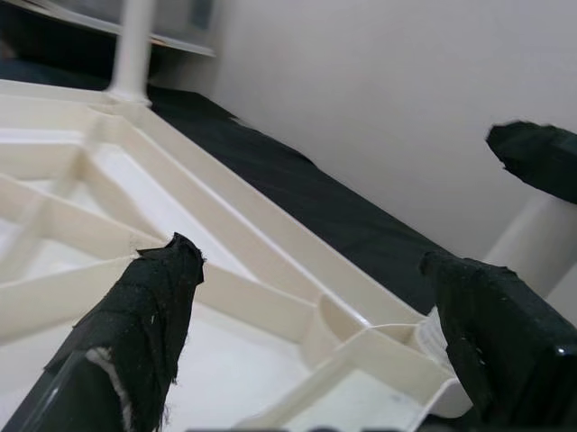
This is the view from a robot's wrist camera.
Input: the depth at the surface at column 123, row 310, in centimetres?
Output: 6.2 centimetres
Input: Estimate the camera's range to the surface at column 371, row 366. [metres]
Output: 0.220 metres
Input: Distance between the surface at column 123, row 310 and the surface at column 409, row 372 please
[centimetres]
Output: 19.8 centimetres
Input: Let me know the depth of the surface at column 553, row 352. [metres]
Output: 0.060 metres
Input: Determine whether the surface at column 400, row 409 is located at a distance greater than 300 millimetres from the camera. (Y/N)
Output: N
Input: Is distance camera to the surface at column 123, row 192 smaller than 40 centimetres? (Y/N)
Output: Y
